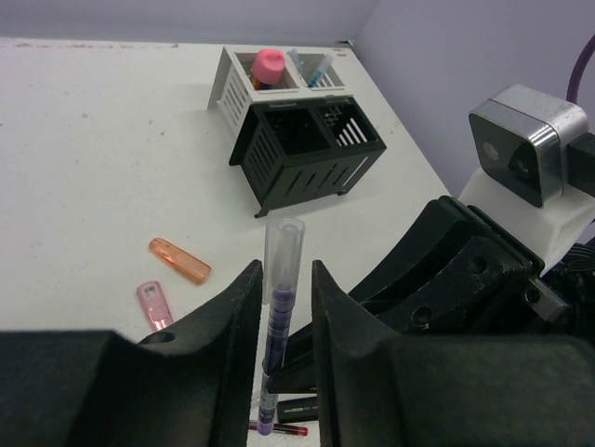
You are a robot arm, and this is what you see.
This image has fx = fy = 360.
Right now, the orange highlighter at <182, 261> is 34.9 centimetres from the gripper tips.
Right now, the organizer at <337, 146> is 39.1 centimetres from the gripper tips.
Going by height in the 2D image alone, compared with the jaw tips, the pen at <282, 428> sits lower.
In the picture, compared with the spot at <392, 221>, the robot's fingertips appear lower.
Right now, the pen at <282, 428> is 35.0 centimetres from the gripper tips.
